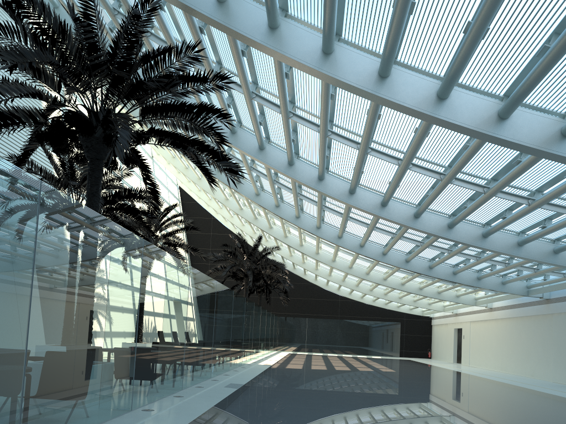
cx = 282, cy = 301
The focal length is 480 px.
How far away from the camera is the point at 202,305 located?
1162 centimetres

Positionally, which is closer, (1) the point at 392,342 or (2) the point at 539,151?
(2) the point at 539,151

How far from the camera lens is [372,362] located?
26997mm

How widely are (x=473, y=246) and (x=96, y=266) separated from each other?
10.6 meters

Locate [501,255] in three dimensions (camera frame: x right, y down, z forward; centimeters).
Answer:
(726, -154, 1605)

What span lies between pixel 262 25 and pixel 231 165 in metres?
2.22

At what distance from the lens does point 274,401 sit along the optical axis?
948 centimetres

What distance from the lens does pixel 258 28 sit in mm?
7607

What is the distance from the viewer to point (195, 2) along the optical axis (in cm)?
771

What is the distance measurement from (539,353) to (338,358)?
13.0 meters

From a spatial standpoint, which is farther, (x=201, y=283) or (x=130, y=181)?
(x=130, y=181)

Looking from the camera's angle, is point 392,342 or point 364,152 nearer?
point 364,152

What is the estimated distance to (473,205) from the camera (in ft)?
36.5

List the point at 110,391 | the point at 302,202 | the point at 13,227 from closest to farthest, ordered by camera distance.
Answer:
the point at 13,227, the point at 110,391, the point at 302,202

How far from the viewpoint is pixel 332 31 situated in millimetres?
6954

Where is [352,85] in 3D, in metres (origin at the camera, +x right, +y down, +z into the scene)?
(1.08, -3.34, 7.45)

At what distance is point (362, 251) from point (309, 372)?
5.53 meters

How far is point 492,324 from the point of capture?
24.9 metres

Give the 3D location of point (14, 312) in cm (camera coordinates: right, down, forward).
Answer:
(-242, 10, 434)

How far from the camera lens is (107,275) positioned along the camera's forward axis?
6.24 m

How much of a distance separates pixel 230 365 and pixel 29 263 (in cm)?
1179

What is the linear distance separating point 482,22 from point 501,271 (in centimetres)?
1252

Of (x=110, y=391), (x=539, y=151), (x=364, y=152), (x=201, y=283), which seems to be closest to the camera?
(x=110, y=391)
